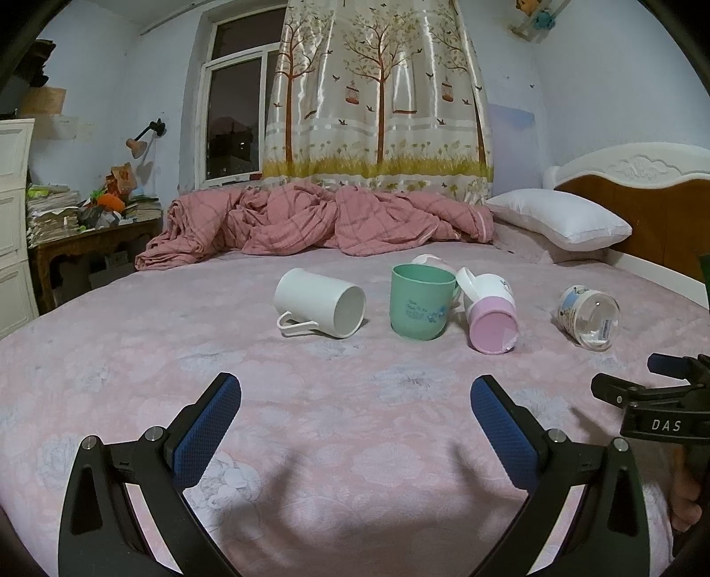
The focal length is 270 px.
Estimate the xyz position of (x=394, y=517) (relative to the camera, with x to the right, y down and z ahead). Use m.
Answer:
(0.023, 0.121, 0.113)

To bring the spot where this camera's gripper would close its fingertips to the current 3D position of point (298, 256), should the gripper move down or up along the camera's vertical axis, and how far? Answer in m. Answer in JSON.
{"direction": "up", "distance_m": 0.178}

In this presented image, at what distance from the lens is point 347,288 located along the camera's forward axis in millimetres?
343

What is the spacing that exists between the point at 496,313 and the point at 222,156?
1.791 m

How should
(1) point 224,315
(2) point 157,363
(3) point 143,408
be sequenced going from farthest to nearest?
1. (1) point 224,315
2. (2) point 157,363
3. (3) point 143,408

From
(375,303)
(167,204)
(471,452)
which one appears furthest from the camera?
(167,204)

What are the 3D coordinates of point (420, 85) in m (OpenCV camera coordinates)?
(0.333, -1.054, 1.030)

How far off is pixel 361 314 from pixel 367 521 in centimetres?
29.0

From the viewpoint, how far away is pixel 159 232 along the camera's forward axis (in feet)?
4.421

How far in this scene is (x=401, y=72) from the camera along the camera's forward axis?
1033 millimetres

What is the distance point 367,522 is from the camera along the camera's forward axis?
11.0 centimetres

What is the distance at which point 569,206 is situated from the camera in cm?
69.1

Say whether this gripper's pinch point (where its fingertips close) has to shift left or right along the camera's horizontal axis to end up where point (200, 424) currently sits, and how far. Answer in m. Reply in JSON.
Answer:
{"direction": "left", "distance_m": 0.049}

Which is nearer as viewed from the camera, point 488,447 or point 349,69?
point 488,447

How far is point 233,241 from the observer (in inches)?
43.06

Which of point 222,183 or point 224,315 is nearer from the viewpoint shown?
point 224,315

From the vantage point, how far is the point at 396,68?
3.408 ft

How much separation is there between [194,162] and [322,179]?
0.965m

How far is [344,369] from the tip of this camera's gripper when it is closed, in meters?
0.157

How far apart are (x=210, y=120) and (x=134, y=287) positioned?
1.411 metres

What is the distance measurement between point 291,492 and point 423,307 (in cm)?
26.5

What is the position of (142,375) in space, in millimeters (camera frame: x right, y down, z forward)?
(-248, 93, 239)

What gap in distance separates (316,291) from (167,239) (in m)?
0.971

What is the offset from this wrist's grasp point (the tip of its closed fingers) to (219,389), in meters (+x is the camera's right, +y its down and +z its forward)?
(-0.051, 0.000, -0.040)

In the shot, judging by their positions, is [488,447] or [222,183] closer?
[488,447]

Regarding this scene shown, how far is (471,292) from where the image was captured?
12.72 inches

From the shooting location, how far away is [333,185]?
4.205 ft
